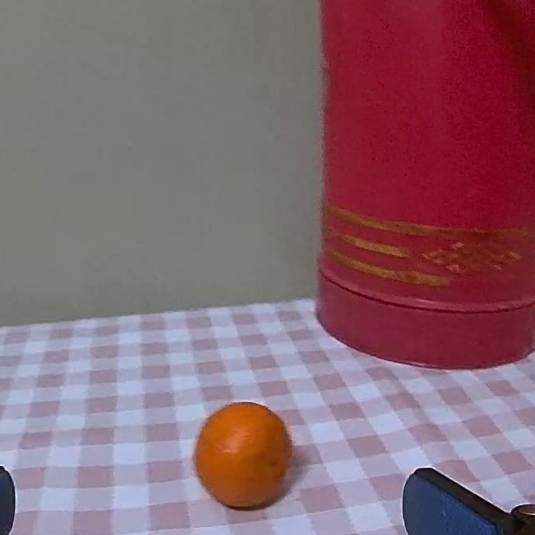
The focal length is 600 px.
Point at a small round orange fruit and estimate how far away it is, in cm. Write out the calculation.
Pixel: (243, 441)
Opposite edges: (229, 507), (255, 403)
Span in pixels = √((255 − 229)² + (507 − 403)²) = 107 px
Actual span ≈ 3.9 cm
Depth = focal length × actual span / span in pixels = 600 × 3.9 / 107 = 21.9 cm
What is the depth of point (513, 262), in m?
0.292
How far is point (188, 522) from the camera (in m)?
0.214
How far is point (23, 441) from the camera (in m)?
0.266
